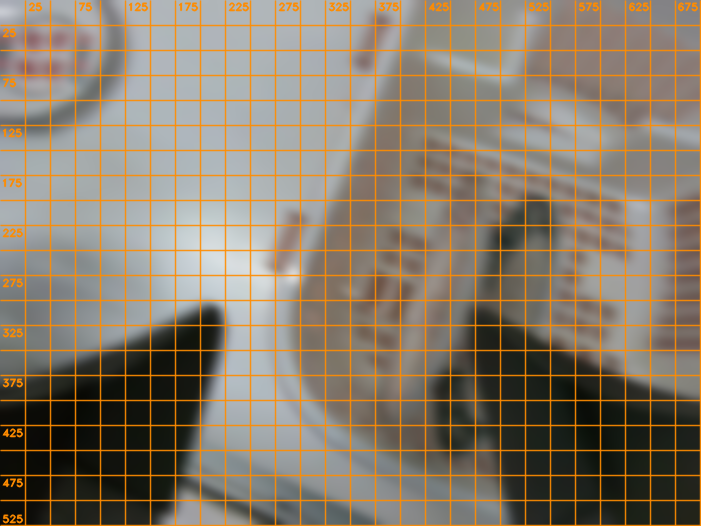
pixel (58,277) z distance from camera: 45.4 cm
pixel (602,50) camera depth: 38.0 cm
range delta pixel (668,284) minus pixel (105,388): 31.1 cm
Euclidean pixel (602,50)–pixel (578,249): 18.3 cm
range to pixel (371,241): 43.2 cm
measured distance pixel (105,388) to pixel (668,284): 45.6 cm
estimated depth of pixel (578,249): 42.9 cm
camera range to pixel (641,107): 40.0 cm
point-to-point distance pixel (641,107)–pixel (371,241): 28.4 cm
